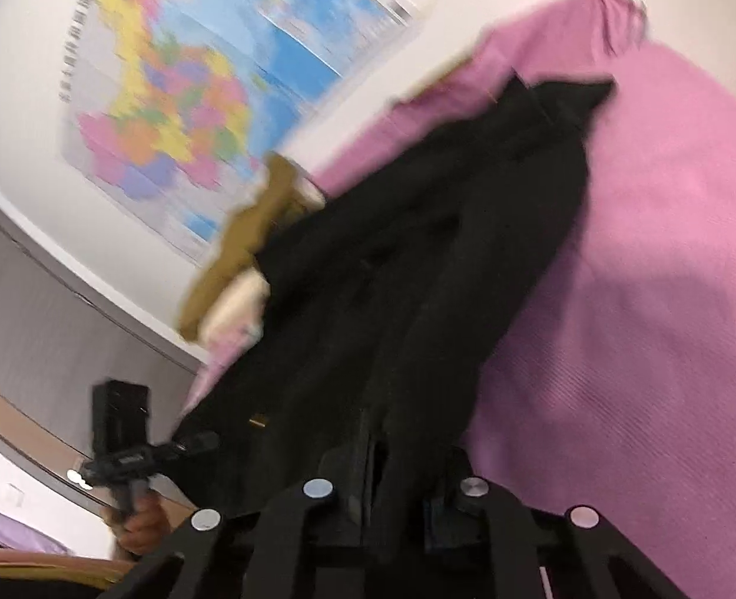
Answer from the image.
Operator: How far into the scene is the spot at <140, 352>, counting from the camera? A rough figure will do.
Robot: 1.47 meters
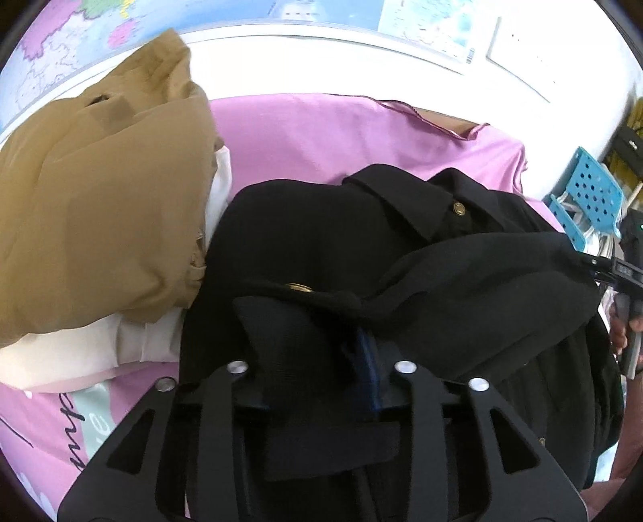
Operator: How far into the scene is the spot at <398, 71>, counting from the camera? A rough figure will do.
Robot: 0.23 meters
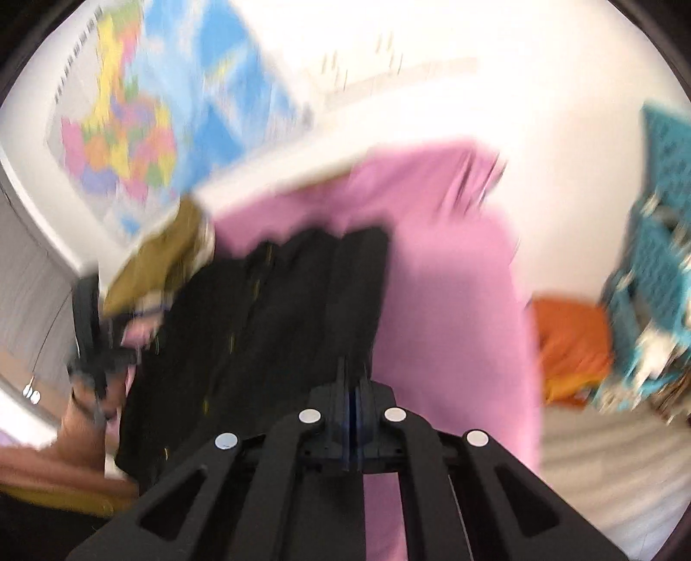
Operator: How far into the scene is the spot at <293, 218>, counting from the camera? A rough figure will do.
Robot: 0.51 meters
